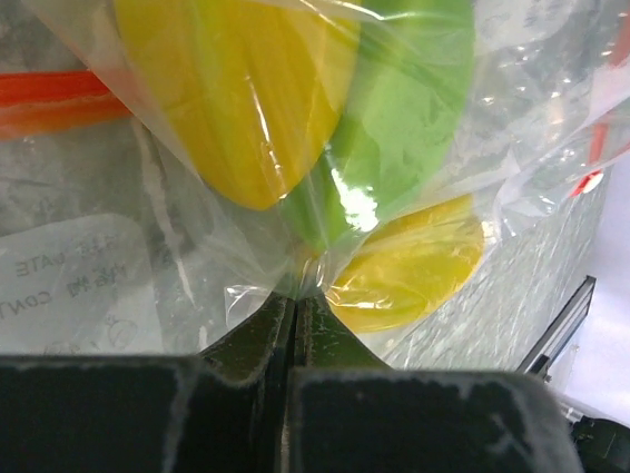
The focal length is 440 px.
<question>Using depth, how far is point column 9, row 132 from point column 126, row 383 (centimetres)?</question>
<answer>About 10.5 cm.</answer>
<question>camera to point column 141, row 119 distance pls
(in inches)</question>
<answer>The depth is 4.8 in.</answer>
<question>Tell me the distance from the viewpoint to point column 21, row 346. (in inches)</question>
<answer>Depth: 5.0 in.</answer>
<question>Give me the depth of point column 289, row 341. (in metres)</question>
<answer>Around 0.095 m.</answer>
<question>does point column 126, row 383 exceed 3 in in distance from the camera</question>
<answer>No.</answer>
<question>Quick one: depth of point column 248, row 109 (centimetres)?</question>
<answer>Roughly 12.1 cm.</answer>
